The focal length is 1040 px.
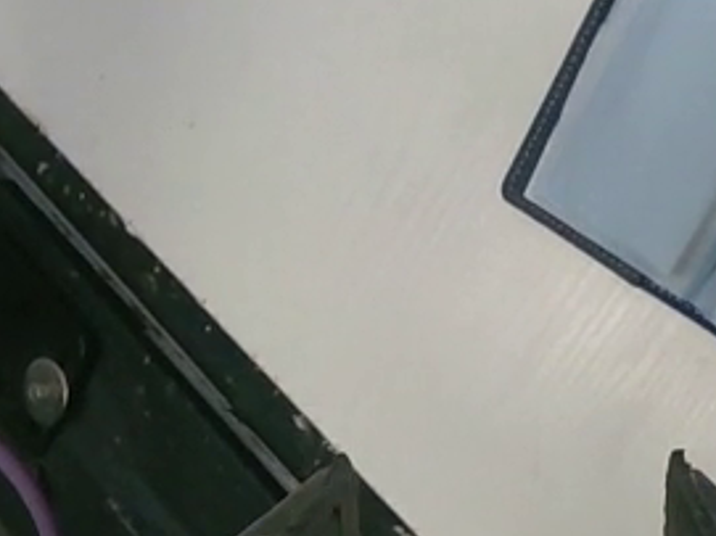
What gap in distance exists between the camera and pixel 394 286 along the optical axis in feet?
1.19

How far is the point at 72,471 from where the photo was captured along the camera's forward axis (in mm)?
474

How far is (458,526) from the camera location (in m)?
0.34

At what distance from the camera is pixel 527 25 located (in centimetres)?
33.0

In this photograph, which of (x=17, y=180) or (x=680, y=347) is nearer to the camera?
(x=680, y=347)

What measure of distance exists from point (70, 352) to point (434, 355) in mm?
187

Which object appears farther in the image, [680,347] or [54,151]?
[54,151]

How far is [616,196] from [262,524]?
0.20 meters

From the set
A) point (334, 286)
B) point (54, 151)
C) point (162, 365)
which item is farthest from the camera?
point (54, 151)

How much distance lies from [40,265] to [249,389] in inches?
5.20

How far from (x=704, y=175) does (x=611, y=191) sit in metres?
0.03

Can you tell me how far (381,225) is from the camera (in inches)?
14.41

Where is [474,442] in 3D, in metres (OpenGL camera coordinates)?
(0.038, -0.057, -0.338)

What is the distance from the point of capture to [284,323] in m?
0.40

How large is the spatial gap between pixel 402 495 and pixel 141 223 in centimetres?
16.8

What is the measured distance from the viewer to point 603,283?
1.012ft

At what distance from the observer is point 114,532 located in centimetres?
45.3

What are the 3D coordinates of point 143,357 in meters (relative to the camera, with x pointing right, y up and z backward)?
(-0.086, -0.038, -0.450)

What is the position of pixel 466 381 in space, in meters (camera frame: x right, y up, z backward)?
(0.036, -0.037, -0.341)

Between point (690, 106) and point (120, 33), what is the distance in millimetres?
264

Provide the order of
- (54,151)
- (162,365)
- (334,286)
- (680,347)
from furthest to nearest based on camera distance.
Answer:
(54,151), (162,365), (334,286), (680,347)

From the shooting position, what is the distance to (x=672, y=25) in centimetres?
28.7

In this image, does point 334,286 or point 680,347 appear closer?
point 680,347
